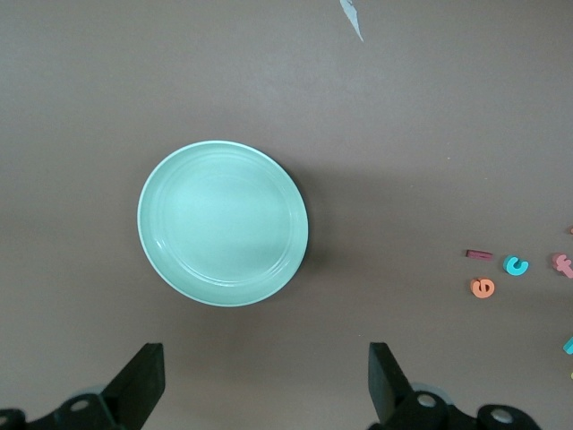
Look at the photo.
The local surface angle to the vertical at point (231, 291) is 51 deg.
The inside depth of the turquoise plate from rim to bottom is 2cm.
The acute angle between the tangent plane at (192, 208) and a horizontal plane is 2 deg.
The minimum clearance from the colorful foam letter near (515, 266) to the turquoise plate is 24cm.
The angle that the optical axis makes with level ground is 76 deg.
